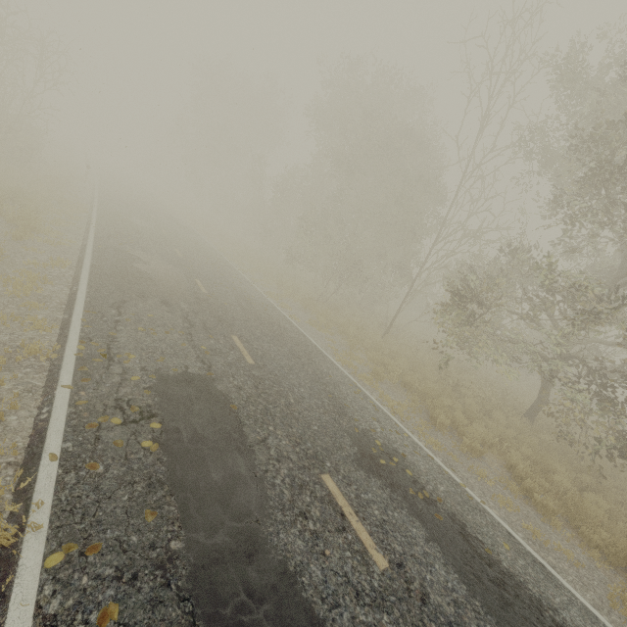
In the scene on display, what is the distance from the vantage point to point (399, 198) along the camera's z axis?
20.5 meters

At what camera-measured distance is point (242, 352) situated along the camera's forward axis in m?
8.26

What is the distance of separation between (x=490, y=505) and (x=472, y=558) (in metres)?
2.46

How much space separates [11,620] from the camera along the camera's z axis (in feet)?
8.05

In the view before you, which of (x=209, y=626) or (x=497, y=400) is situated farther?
(x=497, y=400)

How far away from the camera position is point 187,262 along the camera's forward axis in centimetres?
1494

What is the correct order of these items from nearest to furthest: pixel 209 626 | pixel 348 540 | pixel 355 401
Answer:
pixel 209 626 → pixel 348 540 → pixel 355 401

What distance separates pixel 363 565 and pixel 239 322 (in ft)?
24.7

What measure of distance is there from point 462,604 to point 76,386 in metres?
6.31

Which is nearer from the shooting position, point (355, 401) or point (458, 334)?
point (355, 401)

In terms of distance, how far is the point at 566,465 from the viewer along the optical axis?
33.1 ft

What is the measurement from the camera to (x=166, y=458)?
4.32m

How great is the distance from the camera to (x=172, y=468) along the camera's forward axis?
4211 millimetres

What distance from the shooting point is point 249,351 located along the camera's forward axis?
849 cm

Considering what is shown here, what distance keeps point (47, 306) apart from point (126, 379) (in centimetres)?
335

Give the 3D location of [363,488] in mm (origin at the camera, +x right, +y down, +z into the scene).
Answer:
(853, 2957, 5301)

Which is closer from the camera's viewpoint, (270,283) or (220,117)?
(270,283)

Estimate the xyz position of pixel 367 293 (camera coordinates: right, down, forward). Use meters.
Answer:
(4.31, -1.59, 24.86)

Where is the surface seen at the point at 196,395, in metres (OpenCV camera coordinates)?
(-2.18, 1.52, 5.84)

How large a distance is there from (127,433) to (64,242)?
9909 millimetres

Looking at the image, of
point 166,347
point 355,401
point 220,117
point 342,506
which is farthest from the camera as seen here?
point 220,117
